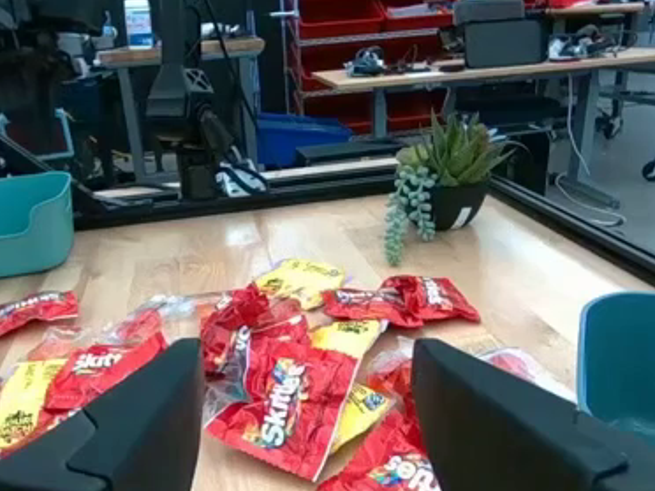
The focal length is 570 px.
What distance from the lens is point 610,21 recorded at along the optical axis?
2.970 meters

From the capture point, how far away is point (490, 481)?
0.081 metres

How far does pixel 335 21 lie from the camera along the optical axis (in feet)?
9.390

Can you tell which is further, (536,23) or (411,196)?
(536,23)

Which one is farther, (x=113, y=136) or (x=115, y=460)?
(x=113, y=136)

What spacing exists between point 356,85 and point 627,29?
60.87 inches

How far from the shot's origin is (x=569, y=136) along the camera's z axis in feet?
9.638

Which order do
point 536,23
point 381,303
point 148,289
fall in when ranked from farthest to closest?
point 536,23, point 148,289, point 381,303

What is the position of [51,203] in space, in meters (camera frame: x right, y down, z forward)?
(-0.291, -0.045, 0.573)

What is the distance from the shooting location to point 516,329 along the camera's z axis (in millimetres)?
447

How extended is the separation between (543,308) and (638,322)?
157 mm

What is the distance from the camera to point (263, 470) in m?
0.314

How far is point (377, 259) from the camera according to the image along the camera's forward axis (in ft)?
1.916

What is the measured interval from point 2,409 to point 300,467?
20.1cm

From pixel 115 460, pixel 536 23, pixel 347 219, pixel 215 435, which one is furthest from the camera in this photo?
pixel 536 23

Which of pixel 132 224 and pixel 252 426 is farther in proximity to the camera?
pixel 132 224

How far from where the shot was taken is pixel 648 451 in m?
0.069

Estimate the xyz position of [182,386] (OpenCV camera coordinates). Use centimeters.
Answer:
(-2.2, 2.1, 8.3)

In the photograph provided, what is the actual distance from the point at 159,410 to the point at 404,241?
563 millimetres

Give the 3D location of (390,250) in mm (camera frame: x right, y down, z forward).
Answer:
(60, 6, 590)

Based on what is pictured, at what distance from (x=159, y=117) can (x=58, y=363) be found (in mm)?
381

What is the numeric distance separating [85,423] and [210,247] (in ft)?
1.893

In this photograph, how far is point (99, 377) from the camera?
13.85 inches
